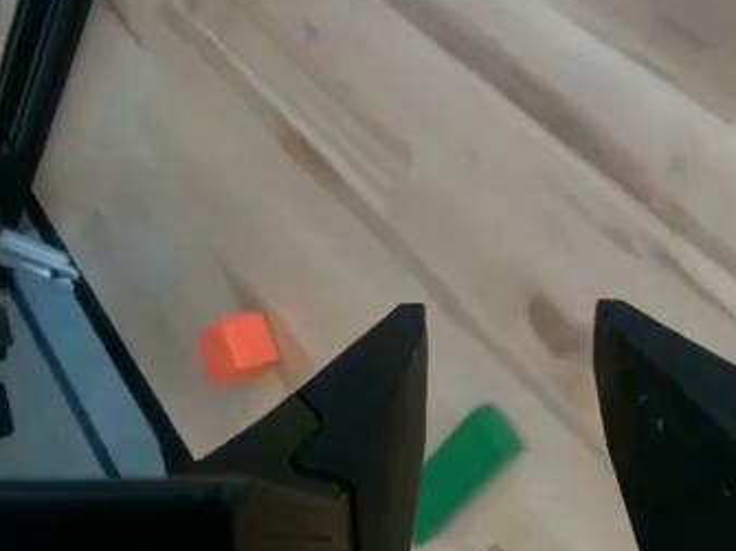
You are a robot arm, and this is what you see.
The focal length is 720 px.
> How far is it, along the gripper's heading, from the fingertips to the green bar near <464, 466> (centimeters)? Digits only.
17
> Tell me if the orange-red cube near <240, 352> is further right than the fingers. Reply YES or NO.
NO
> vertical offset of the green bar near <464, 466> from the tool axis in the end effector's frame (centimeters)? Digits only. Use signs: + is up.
-17
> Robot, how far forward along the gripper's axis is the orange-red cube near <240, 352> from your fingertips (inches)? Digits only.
10
